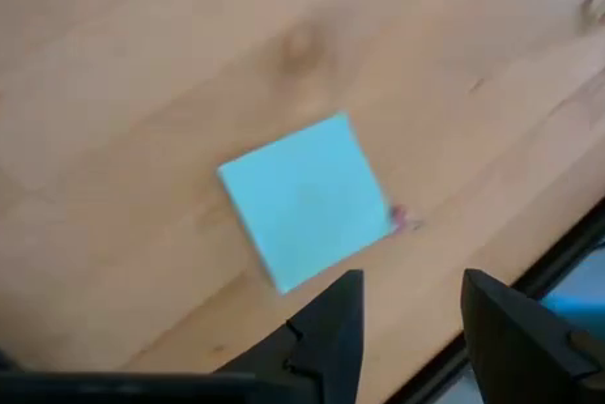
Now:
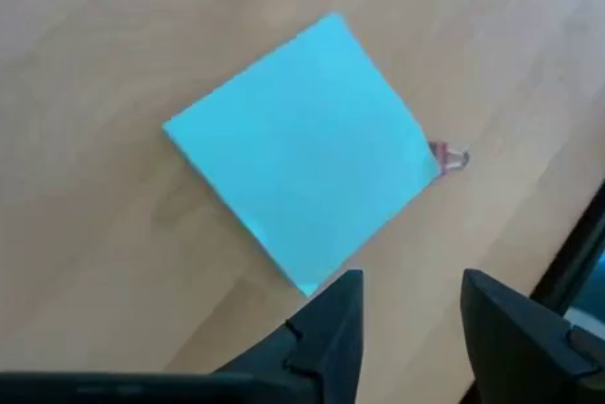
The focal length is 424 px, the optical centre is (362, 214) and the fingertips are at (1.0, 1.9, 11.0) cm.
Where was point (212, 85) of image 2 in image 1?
[253, 148]
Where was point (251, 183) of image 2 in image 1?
[262, 214]
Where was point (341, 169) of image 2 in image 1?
[324, 215]
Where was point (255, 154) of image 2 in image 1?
[270, 196]
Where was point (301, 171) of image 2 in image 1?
[298, 212]
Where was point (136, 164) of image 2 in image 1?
[194, 189]
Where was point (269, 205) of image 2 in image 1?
[271, 230]
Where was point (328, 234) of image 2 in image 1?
[307, 255]
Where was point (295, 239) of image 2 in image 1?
[284, 254]
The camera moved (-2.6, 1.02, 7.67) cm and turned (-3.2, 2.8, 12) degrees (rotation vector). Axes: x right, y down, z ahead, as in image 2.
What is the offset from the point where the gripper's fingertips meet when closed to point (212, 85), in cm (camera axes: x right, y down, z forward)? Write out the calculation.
Match in image 1: (253, 148)
Lens distortion: small
Without the rotation = (253, 148) rotated by (3.2, -2.8, -12) degrees = (215, 150)
Shift in y = 150 - 85 = 65 px
Pixels from centre = 150 - 214 = -64 px
Depth = (focal length × move down - pixels from centre × move ahead) / shift = (424 × 1.02 - (-64) × 7.67) / 65 = (432.48 - (-490.88)) / 65 = 923.36 / 65 = 14.2 cm
Right of the camera = (x - centre x) × depth / focal length = (212 - 362) × 14.2 / 424 = -5.0 cm
Down from the camera = (y - centre y) × depth / focal length = (85 - 214) × 14.2 / 424 = -4.3 cm
From the fingertips = (right, down, depth) - fingertips = (-5.0, -4.3, 14.2) - (1.0, 1.9, 11.0) = (-6.0, -6.2, 3.2) cm
If I closed now, would that point be between the fingertips? no
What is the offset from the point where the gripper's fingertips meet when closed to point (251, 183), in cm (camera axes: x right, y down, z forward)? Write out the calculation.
Match in image 1: (262, 214)
Lens distortion: small
Without the rotation = (262, 214) rotated by (3.2, -2.8, -12) degrees = (240, 214)
Shift in y = 214 - 183 = 31 px
Pixels from centre = 214 - 214 = 0 px
Depth = (focal length × move down - pixels from centre × move ahead) / shift = (424 × 1.02 - 0 × 7.67) / 31 = (432.48 - 0) / 31 = 432.48 / 31 = 14.0 cm
Right of the camera = (x - centre x) × depth / focal length = (251 - 362) × 14.0 / 424 = -3.7 cm
Down from the camera = (y - centre y) × depth / focal length = (183 - 214) × 14.0 / 424 = -1.0 cm
From the fingertips = (right, down, depth) - fingertips = (-3.7, -1.0, 14.0) - (1.0, 1.9, 11.0) = (-4.7, -2.9, 3.0) cm
If I closed now, would that point be between the fingertips? no
